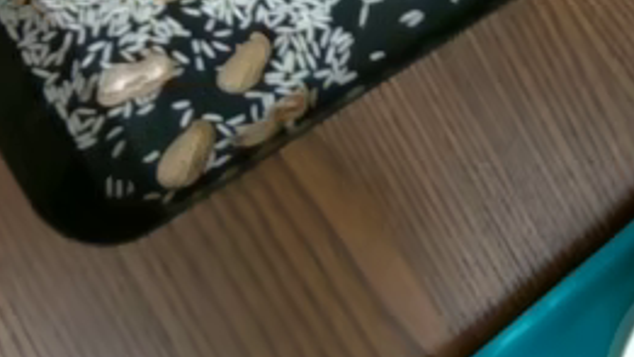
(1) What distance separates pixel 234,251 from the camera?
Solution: 267 mm.
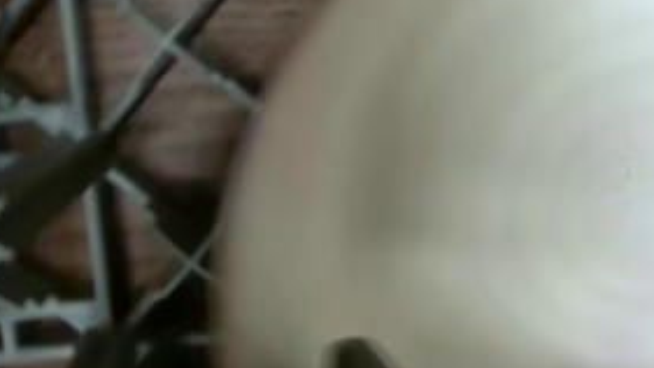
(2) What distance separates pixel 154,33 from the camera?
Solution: 192 mm.
